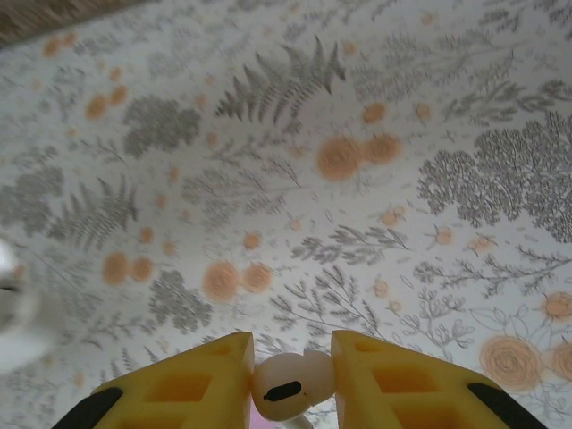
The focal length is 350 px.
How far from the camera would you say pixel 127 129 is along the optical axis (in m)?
0.459

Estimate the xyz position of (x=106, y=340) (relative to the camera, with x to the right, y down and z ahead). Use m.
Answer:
(-0.209, 0.145, 0.397)

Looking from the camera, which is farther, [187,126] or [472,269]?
[187,126]

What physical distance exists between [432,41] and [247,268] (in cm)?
28.7

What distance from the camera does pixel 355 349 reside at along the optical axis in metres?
0.078

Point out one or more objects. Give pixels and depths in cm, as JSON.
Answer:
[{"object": "whitish earbud", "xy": [284, 390], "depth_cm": 8.3}]

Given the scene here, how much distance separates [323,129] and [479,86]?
14.7 centimetres

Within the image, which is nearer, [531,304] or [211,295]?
[531,304]

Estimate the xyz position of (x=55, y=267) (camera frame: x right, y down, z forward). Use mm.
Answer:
(-304, 70, 452)

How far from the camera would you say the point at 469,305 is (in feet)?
0.907

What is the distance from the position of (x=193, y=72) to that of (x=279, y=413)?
17.25 inches

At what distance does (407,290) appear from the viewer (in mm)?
295

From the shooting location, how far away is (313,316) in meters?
0.319

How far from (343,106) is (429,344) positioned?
23.4cm

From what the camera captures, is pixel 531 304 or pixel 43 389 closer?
pixel 531 304

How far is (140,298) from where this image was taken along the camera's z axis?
1.287 ft

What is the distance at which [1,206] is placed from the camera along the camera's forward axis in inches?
20.51

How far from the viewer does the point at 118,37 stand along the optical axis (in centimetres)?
50.9
